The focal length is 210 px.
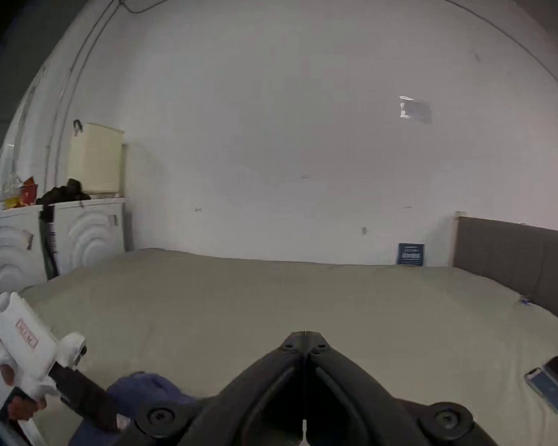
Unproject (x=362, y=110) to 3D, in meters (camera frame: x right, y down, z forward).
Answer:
(0.451, -0.654, 1.013)

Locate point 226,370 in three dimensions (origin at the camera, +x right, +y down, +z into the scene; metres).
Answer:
(-0.102, 0.256, 0.302)

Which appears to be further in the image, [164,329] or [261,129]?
[261,129]

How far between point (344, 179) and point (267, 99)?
25.92 inches

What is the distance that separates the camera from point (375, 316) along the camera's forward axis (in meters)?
0.46

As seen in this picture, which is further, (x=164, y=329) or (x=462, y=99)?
(x=462, y=99)

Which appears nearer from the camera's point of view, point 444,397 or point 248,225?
point 444,397

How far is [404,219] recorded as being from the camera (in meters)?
1.01

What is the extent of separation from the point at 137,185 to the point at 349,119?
4.898 ft

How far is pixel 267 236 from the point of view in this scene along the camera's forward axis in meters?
1.17

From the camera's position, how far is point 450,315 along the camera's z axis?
39.9 cm

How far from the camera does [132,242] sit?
4.254 feet

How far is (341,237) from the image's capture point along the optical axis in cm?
109.0

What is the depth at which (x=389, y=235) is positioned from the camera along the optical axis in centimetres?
103.7

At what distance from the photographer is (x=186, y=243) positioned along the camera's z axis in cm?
127.8

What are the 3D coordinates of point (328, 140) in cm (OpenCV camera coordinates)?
(26.0, -45.7, 106.5)

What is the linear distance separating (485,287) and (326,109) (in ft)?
3.87

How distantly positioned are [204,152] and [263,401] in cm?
133.7

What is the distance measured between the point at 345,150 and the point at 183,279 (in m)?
1.00

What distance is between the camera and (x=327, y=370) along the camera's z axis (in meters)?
0.07

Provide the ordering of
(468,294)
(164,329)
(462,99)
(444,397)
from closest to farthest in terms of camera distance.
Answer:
(444,397)
(164,329)
(468,294)
(462,99)

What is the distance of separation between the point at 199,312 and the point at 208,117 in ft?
3.81

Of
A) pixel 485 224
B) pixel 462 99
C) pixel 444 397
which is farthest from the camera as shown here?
pixel 462 99
